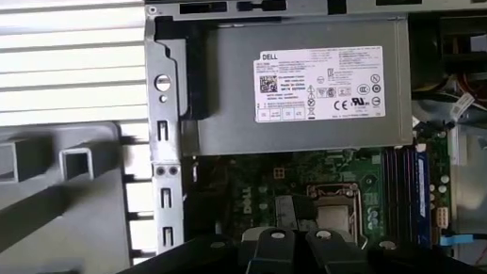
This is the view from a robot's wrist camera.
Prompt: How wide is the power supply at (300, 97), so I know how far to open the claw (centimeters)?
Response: 7.7

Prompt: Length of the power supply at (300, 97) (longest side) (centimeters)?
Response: 12.1

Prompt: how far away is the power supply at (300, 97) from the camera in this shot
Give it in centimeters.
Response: 22.3

